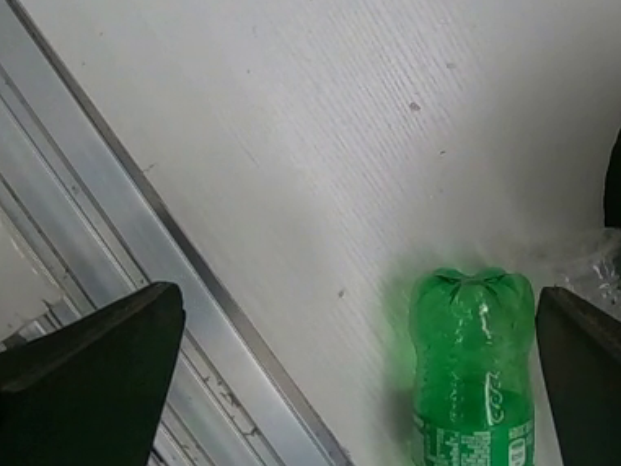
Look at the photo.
Question: Depth estimate for the aluminium rail at (x=114, y=238), please. [metres]
Answer: approximately 0.325 meters

Question: How far is the spot at pixel (x=563, y=123) from me, looking through this camera, in metres?
Answer: approximately 0.338 meters

Question: I need the actual distance from the green bottle at (x=471, y=432) to the spot at pixel (x=563, y=123), not the on-screen one. [metres]
Answer: approximately 0.173 meters

Question: depth of the green bottle at (x=471, y=432)
[metres]
Answer: approximately 0.286 meters

Question: Which is more close to camera, the spot at pixel (x=409, y=271) or the spot at pixel (x=465, y=426)?
Answer: the spot at pixel (x=465, y=426)

Question: distance camera the spot at pixel (x=608, y=39)
[metres]
Answer: approximately 0.337 meters

Question: 0.1 meters — is the spot at pixel (x=277, y=346) closer than that to the camera? (Y/N)
Answer: N

